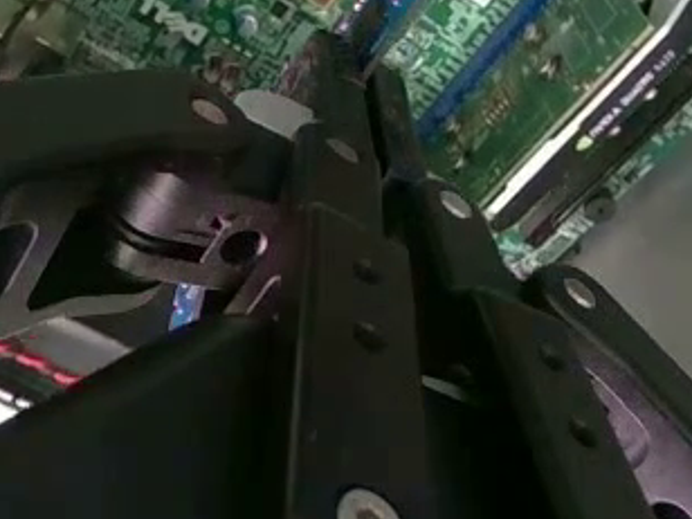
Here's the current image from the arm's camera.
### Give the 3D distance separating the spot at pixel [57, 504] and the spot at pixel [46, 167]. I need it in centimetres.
~3.9 cm

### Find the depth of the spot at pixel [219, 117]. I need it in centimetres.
~11.5 cm

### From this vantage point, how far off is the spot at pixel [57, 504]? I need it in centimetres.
~6.5 cm

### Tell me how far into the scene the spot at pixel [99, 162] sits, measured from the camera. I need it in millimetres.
~98 mm

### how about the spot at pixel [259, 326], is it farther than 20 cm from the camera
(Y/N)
N

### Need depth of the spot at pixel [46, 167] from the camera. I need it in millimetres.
~91 mm

